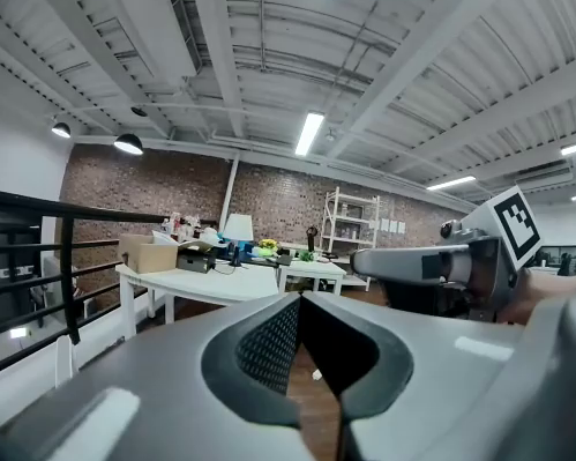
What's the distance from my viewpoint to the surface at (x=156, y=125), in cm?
approx. 282.7 cm
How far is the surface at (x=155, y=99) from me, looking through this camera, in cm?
approx. 234.7 cm
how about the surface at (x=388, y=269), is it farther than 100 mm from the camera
yes
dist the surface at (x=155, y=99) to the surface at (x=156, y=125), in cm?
approx. 59.8 cm
